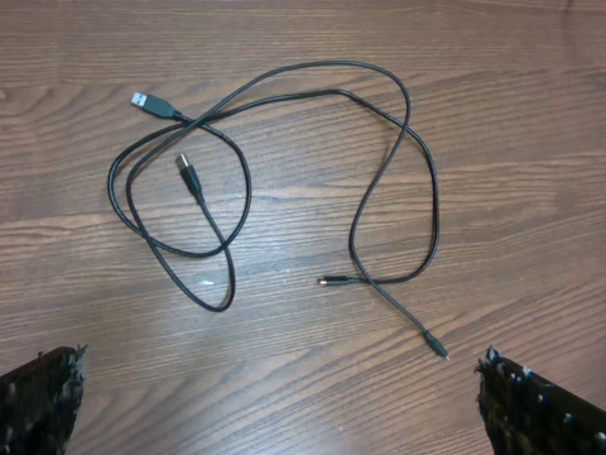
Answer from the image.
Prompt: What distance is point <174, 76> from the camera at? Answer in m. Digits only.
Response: 0.408

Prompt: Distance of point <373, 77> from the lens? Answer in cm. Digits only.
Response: 47.7

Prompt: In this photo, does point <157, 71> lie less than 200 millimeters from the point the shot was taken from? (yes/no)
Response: No.

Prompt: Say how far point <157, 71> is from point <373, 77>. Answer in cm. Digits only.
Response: 23.9

